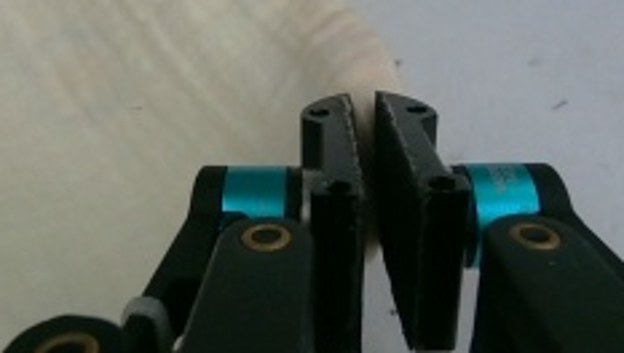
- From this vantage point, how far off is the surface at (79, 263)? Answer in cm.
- About 12 centimetres from the camera.
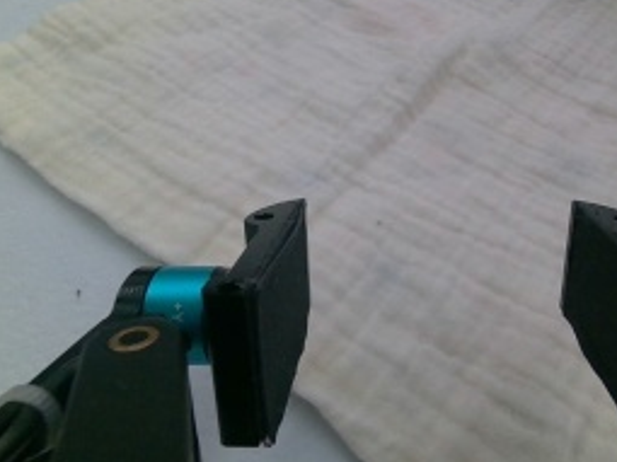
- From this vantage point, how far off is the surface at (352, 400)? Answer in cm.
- About 14 centimetres from the camera.
